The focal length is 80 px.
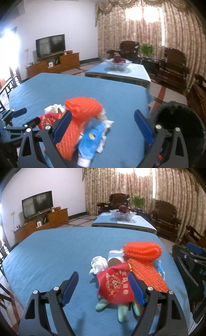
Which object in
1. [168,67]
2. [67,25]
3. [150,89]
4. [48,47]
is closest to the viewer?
[150,89]

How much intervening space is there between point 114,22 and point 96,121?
3.677 m

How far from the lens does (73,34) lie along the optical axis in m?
2.562

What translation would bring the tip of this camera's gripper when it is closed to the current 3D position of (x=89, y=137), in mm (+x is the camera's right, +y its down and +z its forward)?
(-33, 81, 35)

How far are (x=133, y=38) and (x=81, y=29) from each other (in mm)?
2279

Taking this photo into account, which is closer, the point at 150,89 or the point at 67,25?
the point at 150,89

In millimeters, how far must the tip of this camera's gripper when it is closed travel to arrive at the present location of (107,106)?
190

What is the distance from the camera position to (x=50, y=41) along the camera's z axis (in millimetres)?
1955

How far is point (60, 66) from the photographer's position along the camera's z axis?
2453 mm

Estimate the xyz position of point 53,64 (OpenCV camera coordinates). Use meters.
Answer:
(-1.825, -0.880, 2.417)

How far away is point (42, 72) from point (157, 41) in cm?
294.1

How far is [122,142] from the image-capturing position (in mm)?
175

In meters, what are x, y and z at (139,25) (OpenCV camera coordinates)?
(1.242, -2.137, 1.874)

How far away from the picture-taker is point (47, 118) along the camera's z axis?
7.14 inches

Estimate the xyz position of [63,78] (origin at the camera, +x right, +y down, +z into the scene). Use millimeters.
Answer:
(-334, -83, 605)

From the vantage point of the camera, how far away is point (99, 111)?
192 mm

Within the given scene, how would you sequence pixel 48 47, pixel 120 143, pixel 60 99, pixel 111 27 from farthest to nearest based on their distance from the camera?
pixel 111 27 → pixel 48 47 → pixel 60 99 → pixel 120 143

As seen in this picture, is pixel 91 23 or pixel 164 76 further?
pixel 91 23

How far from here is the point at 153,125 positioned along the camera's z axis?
6.6cm

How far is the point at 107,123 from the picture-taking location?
0.685 feet

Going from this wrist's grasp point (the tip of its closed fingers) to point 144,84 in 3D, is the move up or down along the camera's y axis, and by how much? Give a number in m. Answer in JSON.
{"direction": "up", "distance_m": 0.065}

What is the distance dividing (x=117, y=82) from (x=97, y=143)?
0.392m

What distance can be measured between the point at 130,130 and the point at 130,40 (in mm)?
2959

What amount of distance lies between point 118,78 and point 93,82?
216 mm

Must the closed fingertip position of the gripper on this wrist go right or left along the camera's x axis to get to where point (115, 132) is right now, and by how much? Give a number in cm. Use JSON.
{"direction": "right", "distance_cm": 3.6}

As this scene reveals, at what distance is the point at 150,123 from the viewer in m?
0.071

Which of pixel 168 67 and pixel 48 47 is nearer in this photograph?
pixel 168 67
